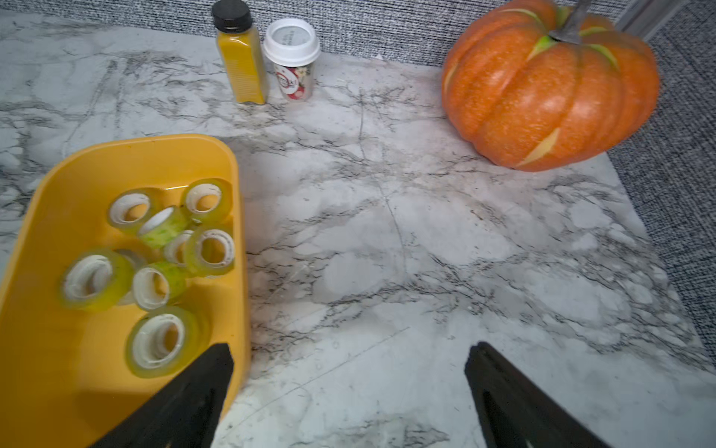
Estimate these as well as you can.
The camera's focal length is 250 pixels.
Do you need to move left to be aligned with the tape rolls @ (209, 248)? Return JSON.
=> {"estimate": true}
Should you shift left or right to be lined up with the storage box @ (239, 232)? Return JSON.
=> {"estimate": "left"}
